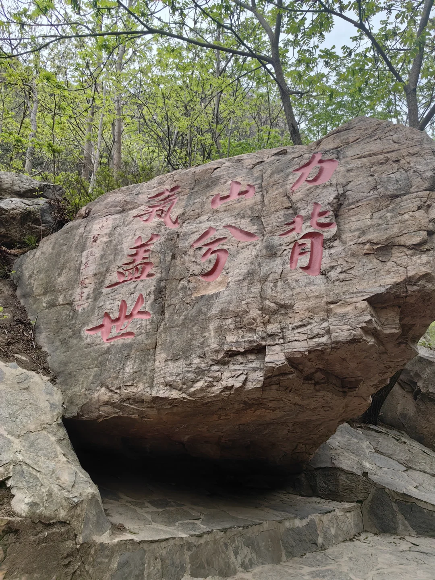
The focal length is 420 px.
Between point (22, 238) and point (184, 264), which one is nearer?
point (184, 264)

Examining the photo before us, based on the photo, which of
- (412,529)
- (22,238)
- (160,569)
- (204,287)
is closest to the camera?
(160,569)

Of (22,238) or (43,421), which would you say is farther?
(22,238)

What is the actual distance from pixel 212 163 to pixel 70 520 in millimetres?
3592

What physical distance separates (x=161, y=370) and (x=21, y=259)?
2903 mm

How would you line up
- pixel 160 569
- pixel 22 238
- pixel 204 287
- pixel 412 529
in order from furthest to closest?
pixel 22 238, pixel 412 529, pixel 204 287, pixel 160 569

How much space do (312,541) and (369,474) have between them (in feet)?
4.43

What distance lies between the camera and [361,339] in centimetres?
281

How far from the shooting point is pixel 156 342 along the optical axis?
357 centimetres

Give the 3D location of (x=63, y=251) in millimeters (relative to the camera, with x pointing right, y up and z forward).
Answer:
(-1774, 444, 4801)

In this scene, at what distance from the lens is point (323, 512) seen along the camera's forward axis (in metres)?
4.20

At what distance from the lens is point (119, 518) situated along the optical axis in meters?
3.17

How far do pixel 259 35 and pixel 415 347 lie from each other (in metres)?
8.22

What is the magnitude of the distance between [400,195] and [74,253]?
11.1 feet

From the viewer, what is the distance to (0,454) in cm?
274

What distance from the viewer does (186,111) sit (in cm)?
848

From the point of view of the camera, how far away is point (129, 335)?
3736mm

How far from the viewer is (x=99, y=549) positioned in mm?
2676

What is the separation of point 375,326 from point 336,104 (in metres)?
7.97

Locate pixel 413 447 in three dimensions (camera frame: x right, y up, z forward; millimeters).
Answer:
(2853, -2295, 6066)

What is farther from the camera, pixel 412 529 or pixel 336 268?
pixel 412 529

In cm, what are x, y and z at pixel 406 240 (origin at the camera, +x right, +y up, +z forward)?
(136, 36, 300)

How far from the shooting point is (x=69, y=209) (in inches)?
248
